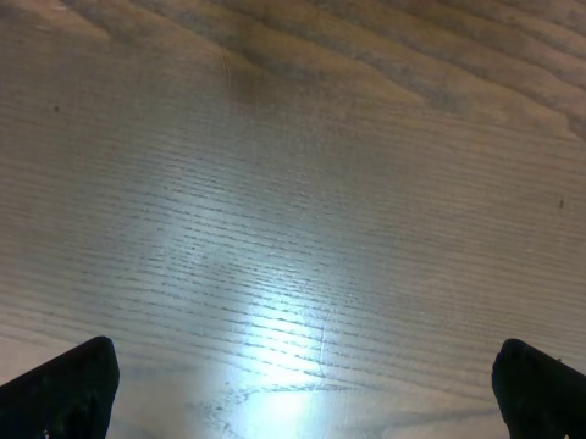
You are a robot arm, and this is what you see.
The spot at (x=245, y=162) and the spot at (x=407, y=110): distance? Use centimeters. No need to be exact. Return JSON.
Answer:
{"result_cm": 9}
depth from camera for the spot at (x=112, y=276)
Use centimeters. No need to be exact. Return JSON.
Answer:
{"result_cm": 23}
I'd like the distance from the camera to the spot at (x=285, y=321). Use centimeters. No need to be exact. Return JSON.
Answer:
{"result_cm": 25}
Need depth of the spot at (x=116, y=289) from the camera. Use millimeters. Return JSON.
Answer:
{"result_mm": 237}
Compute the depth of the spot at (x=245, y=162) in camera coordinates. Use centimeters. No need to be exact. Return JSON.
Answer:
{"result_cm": 22}
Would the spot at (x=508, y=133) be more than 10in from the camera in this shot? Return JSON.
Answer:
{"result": false}
